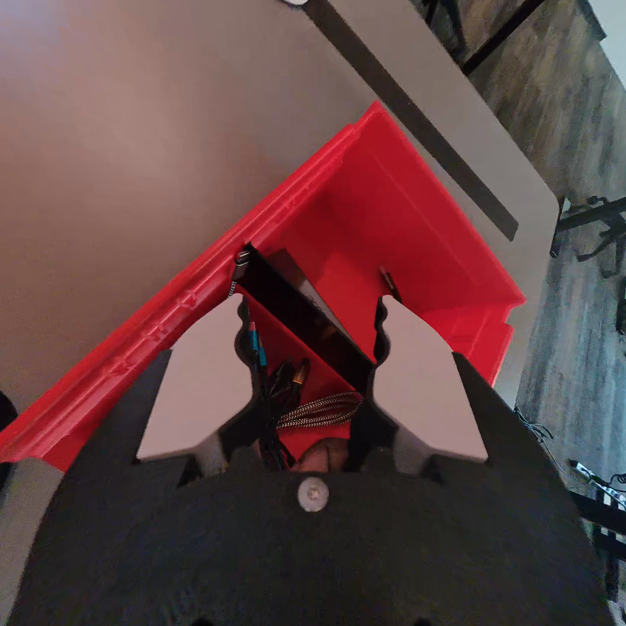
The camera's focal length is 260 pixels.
Please compare the point at x=594, y=125 and the point at x=298, y=204 and say which is nearer to the camera.
A: the point at x=298, y=204
B: the point at x=594, y=125
A
The point at x=449, y=462 and the point at x=298, y=204: distance?
A: 4.5 inches
B: 7.7 inches
C: 1.6 inches
D: 2.7 inches
B
Depth order question: does the point at x=53, y=251 come after the point at x=357, y=198 going away from the camera?
A: Yes
B: No
B
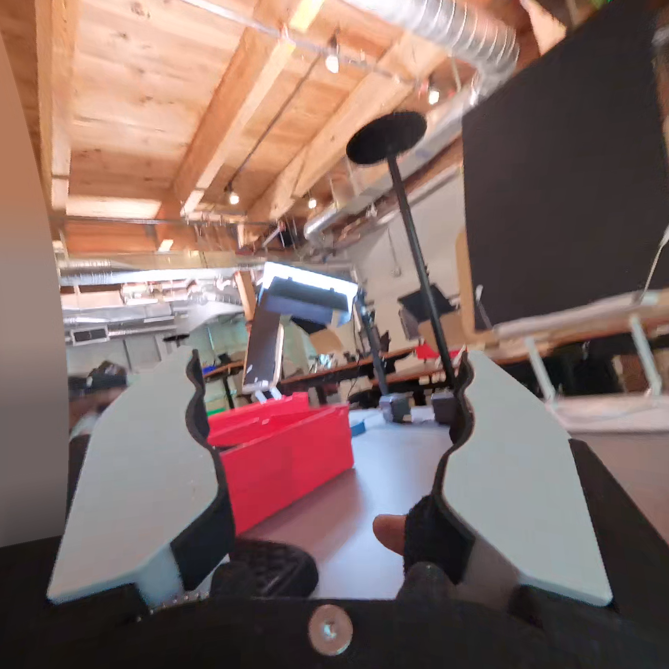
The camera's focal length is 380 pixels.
Please compare the point at x=142, y=41 and the point at x=442, y=345 and say which is nearer to the camera.
A: the point at x=442, y=345
B: the point at x=142, y=41
A
The point at x=143, y=65 and the point at x=511, y=228: distance?
A: 137.8 inches
B: 213.5 inches
A
Depth order question: does the point at x=122, y=154 come after the point at x=511, y=228 going away from the camera?
A: Yes
B: No
A
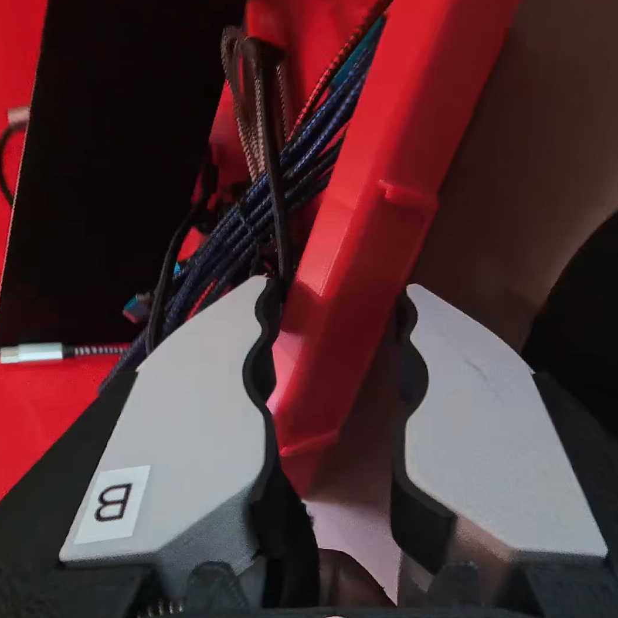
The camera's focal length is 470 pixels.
Please compare the point at x=230, y=579 and the point at x=374, y=495 and say which is nearer to the camera.
A: the point at x=230, y=579
B: the point at x=374, y=495
A
The point at x=265, y=457 and the point at x=169, y=494: distance? Measure in inches.
0.6 inches
Depth order question: does the point at x=482, y=476 come after the point at x=560, y=238 going away from the camera?
A: Yes
B: No
B
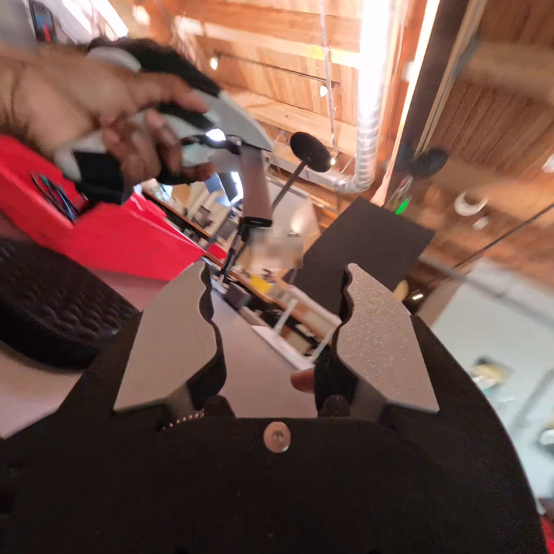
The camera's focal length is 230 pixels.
Please compare the point at x=228, y=397 and the point at x=92, y=8 and say which is nearer to the camera.
A: the point at x=92, y=8
B: the point at x=228, y=397
B
The point at x=526, y=466 and the point at x=92, y=8: distance?
A: 411.1 inches
B: 753.1 inches
A
Depth order question: does the point at x=526, y=466 come after the point at x=257, y=6 going away from the camera?
A: Yes
B: No
A
